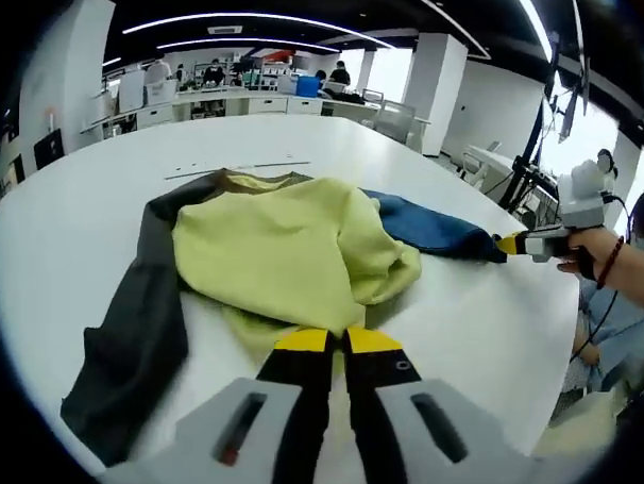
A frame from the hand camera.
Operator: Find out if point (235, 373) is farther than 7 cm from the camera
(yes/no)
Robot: Yes
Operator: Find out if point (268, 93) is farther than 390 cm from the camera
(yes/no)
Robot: No
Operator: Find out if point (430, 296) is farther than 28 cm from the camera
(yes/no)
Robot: No
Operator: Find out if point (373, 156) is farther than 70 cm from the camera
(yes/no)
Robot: No
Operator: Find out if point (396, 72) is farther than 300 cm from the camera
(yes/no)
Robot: Yes
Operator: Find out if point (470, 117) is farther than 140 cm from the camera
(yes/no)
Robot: Yes
